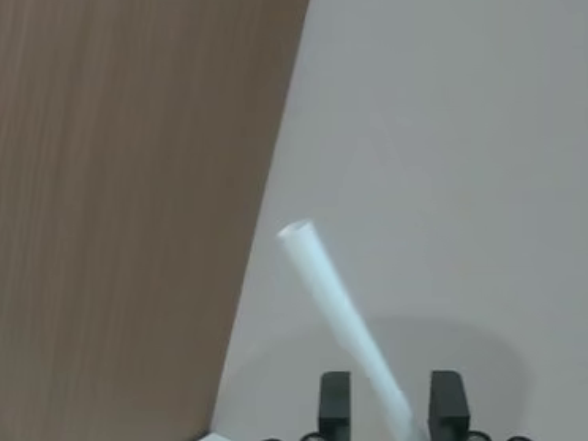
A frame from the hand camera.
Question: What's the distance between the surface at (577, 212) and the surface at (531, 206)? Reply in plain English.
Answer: I get 4.7 centimetres.

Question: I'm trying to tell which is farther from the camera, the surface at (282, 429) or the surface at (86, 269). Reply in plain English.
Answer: The surface at (282, 429) is further.

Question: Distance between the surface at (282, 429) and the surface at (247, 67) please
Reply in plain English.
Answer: roughly 44.0 centimetres

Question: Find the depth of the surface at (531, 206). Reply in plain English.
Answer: I'd say 64.2 centimetres.

